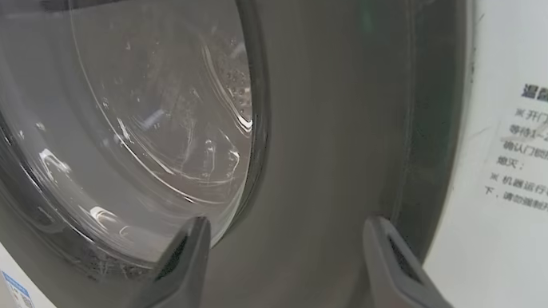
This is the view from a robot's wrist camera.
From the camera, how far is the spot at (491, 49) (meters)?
0.14 meters
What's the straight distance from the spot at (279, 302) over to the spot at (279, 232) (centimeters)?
4 centimeters
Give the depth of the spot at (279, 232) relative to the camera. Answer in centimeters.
17 centimeters
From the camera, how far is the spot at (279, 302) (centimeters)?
19 centimeters
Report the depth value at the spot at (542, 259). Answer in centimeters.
15 centimeters
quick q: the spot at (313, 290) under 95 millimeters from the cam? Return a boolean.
False
